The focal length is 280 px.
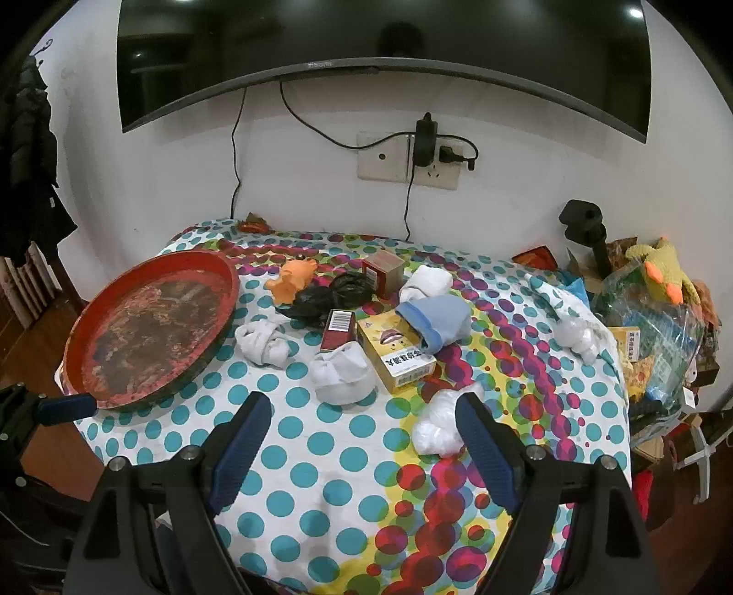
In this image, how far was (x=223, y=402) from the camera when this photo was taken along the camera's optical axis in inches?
10.34

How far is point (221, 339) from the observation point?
1.029ft

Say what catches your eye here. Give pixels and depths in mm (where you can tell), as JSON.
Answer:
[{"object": "worn red round tray", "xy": [151, 330], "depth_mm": 335}, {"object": "crumpled white wad", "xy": [435, 426], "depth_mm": 219}, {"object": "blue sock", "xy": [435, 325], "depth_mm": 278}, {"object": "yellow plush toy", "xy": [660, 270]}, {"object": "yellow box", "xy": [394, 353], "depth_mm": 278}]

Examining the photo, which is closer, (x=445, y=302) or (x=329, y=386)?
(x=329, y=386)

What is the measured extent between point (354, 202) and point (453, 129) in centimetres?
22.0

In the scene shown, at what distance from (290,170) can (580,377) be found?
0.574m

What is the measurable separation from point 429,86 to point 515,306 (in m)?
0.364

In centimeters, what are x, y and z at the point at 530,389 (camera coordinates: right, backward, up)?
(19.2, -27.1, -8.3)

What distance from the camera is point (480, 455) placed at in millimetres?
84

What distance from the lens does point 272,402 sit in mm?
268

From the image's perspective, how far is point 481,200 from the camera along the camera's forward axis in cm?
41.8

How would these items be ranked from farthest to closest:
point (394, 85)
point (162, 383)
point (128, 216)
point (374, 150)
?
point (128, 216) > point (374, 150) > point (394, 85) > point (162, 383)

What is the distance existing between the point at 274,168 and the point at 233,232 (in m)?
0.165

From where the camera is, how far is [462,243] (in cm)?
48.1

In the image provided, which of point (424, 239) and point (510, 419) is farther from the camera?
point (424, 239)

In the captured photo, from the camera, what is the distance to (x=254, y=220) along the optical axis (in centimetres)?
54.1

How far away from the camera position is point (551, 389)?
0.880 feet

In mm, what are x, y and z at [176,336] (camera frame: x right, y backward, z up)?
(-256, -328, -27)
